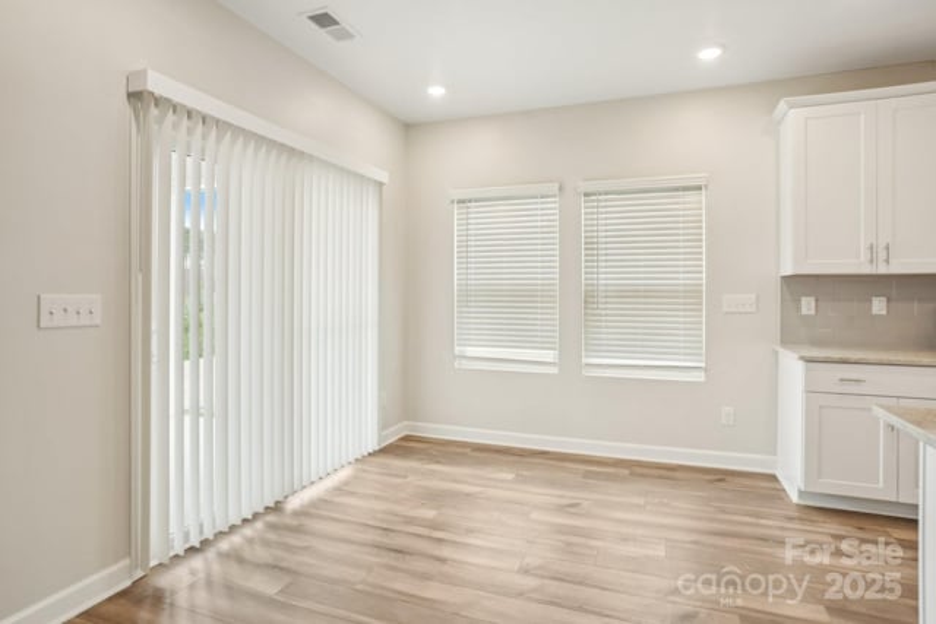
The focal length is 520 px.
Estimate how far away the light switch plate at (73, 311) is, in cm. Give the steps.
Edges: (38, 311), (101, 311)
Real size ≈ 24.8 cm
Apparent size = 101 − 38 = 63 px
Depth = focal length × real size / apparent size = 520 × 24.8 / 63 = 204.7 cm
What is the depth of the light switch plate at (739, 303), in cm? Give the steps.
Edges: (721, 304), (757, 304)
Real size ≈ 25.3 cm
Apparent size = 757 − 721 = 36 px
Depth = focal length × real size / apparent size = 520 × 25.3 / 36 = 365.4 cm
